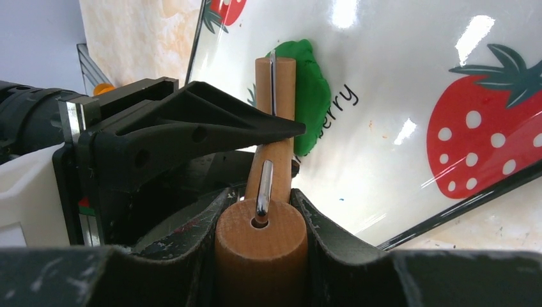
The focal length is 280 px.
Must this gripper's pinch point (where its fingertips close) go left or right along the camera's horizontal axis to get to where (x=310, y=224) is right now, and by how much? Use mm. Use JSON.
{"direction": "right", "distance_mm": 18}

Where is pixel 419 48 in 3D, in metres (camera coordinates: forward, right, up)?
(0.159, 0.086, 0.062)

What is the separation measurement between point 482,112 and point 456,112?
0.013 metres

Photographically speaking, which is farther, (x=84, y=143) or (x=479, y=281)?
(x=84, y=143)

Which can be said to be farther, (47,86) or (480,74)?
(47,86)

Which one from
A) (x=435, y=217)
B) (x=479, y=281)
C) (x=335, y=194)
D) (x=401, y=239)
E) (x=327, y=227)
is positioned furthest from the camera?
(x=335, y=194)

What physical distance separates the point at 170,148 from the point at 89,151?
0.032 metres

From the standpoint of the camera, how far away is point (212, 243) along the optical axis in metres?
0.077

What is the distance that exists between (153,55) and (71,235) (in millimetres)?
347

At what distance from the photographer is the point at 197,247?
0.071 m

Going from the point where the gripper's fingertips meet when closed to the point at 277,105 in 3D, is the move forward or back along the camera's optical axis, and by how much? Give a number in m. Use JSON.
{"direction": "forward", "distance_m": 0.042}

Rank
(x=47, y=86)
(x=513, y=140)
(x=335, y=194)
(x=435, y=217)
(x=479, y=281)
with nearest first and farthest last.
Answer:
(x=479, y=281) < (x=513, y=140) < (x=435, y=217) < (x=335, y=194) < (x=47, y=86)

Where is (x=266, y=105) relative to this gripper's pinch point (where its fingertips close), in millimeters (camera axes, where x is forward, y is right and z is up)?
(44, 0, 55)

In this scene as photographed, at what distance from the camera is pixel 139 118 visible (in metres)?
0.117

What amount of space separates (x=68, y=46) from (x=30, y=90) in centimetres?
63.7

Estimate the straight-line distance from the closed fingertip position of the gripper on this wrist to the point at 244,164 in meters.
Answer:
0.043

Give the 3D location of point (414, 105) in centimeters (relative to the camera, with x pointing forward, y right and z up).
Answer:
(17.2, 9.0, 3.1)

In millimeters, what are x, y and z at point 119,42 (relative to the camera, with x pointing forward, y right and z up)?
(469, -261, 194)

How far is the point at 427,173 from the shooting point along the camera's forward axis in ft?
0.592

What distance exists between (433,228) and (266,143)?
131 mm

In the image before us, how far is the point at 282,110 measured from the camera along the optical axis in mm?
192

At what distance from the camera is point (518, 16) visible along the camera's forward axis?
5.00 inches

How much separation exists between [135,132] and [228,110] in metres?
0.081

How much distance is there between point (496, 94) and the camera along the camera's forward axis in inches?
5.58

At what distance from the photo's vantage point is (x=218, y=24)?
0.273 metres

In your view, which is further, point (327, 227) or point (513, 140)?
point (513, 140)

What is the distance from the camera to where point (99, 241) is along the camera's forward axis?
11.6 centimetres
